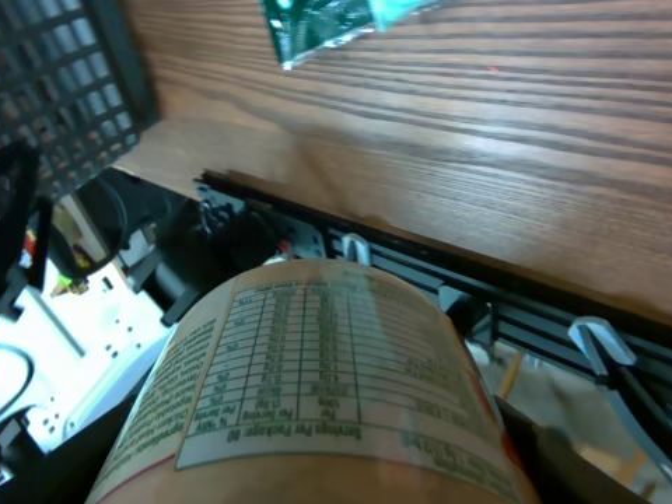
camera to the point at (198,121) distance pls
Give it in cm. About 53.4 centimeters.
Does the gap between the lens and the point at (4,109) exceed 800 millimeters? No.
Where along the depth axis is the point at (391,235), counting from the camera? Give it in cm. About 41.4 centimeters.
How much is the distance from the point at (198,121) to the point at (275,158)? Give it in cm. About 13.3 centimeters.
